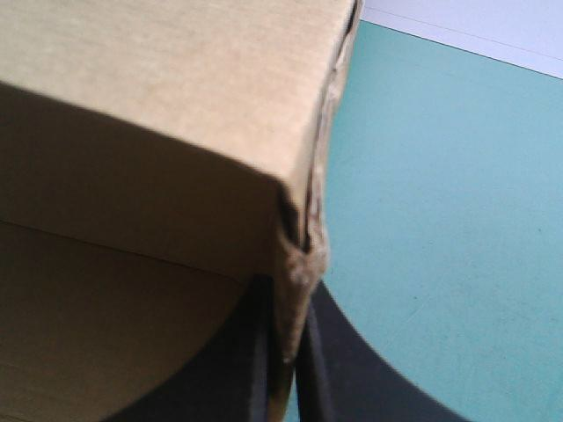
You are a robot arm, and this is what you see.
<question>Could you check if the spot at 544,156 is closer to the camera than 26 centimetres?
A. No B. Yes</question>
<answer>A</answer>
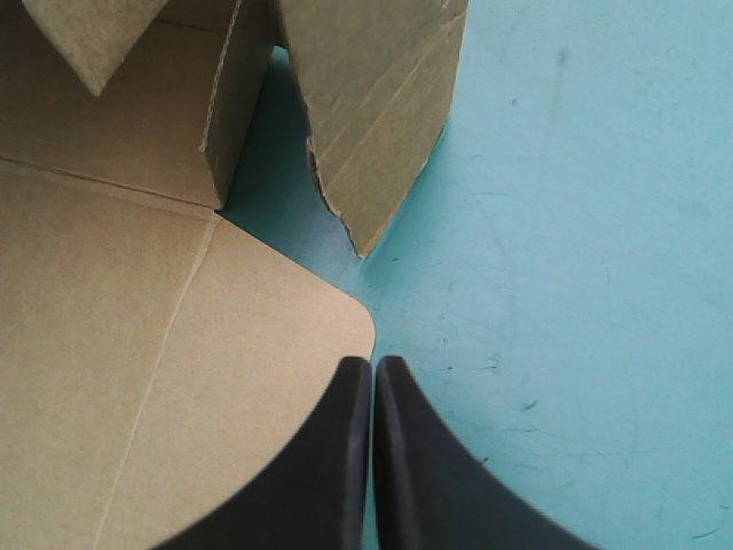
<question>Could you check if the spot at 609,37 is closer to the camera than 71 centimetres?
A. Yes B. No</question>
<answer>A</answer>
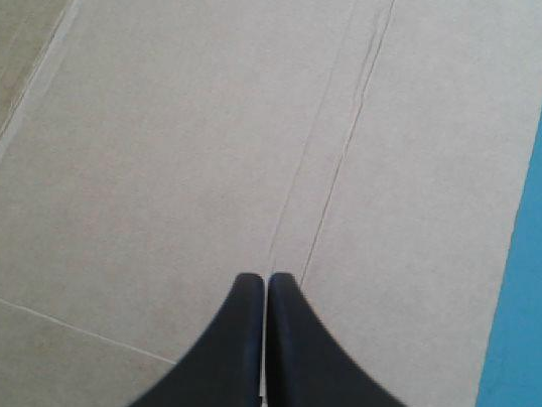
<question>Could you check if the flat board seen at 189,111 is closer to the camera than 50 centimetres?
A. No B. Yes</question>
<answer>B</answer>
